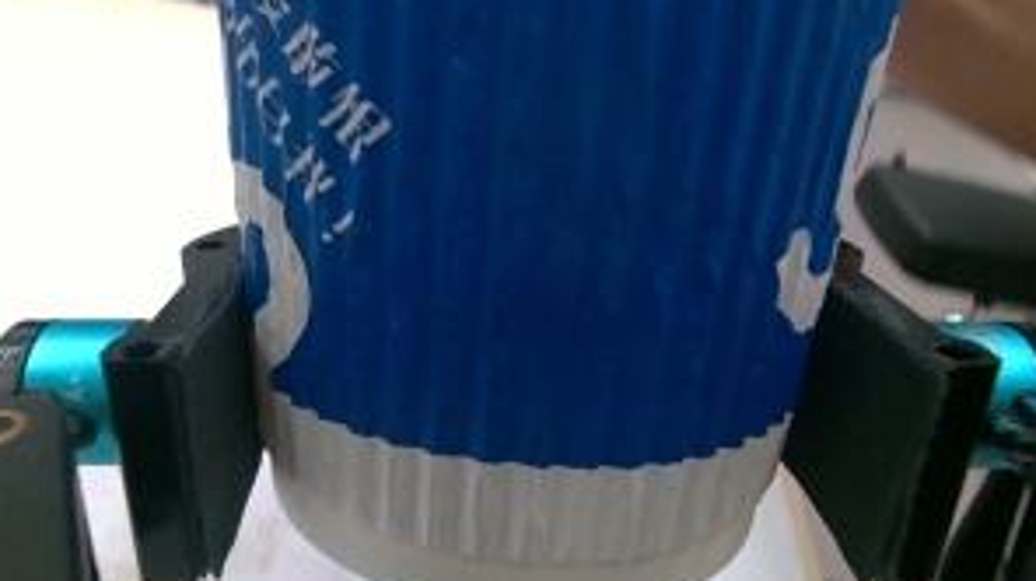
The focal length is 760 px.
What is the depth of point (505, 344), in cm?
6.9
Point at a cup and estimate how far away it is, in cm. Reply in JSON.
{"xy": [554, 33], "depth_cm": 5.8}
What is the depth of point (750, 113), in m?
0.06
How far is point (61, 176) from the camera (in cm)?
34.5
